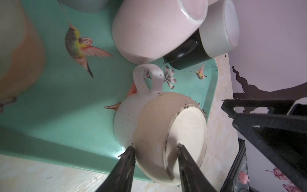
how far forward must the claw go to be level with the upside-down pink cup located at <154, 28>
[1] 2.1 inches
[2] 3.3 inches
1
